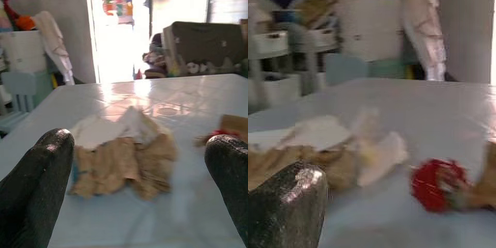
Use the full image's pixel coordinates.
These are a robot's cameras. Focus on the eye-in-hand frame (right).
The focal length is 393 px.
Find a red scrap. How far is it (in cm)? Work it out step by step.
Pixel: (437, 183)
Edge pixels: (411, 186), (466, 186)
Size in the image = 466 - 411 = 55 px
True size: about 4.7 cm
Depth = focal length * true size / size in the image = 393 * 4.7 / 55 = 33.6 cm
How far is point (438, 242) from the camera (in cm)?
30.3
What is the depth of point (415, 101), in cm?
78.4
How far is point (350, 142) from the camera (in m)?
0.48
